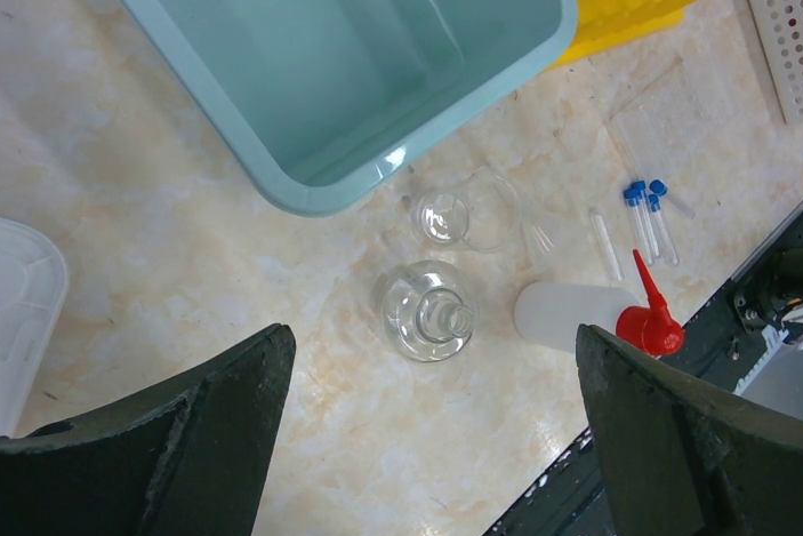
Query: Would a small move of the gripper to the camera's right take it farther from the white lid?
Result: yes
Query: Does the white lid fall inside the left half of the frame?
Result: yes
